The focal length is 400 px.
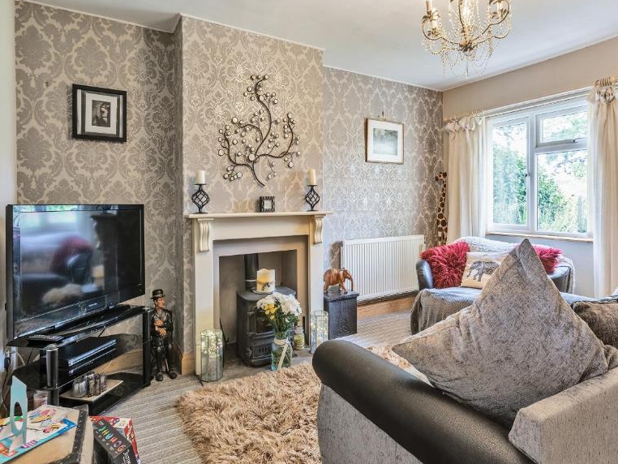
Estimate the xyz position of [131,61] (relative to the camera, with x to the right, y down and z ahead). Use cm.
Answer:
(-135, -131, 300)

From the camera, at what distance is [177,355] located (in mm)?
3171

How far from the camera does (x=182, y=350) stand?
3.07 m

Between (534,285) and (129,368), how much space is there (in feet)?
9.90

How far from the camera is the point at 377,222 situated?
4.43 metres

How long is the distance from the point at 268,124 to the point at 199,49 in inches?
29.7

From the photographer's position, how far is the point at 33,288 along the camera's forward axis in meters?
2.15

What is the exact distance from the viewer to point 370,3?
2632 millimetres

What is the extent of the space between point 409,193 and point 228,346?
104 inches

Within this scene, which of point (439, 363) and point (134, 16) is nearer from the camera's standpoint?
point (439, 363)

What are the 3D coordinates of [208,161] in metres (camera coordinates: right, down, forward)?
(-0.77, -0.55, 3.02)

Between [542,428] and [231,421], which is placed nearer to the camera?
[542,428]

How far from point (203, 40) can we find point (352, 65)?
5.30 ft

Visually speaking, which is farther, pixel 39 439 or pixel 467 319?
pixel 39 439

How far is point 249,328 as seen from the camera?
123 inches

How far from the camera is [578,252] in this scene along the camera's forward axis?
3.62m

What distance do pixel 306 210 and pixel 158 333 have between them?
1.52m

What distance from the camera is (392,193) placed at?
4.51 m

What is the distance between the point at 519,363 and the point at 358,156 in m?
3.44

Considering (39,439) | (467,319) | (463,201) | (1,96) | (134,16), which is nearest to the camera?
(467,319)

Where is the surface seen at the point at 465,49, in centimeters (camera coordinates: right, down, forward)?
(87, -102, 210)

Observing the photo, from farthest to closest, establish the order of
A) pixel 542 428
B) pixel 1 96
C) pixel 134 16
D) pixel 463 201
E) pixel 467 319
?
pixel 463 201 > pixel 134 16 > pixel 1 96 > pixel 467 319 > pixel 542 428

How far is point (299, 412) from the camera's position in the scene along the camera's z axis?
2.37 meters
